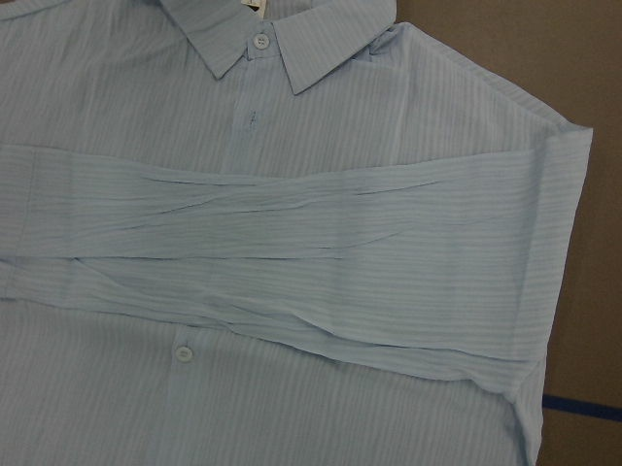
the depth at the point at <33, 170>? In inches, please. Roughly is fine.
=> approx. 14 in
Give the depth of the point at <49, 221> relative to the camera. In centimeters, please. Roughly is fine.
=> approx. 35 cm
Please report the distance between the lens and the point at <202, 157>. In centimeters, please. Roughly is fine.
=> approx. 36 cm
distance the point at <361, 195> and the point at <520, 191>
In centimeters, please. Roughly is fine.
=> approx. 12 cm
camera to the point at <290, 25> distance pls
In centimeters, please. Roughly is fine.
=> approx. 37 cm
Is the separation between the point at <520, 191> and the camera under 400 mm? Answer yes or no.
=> yes
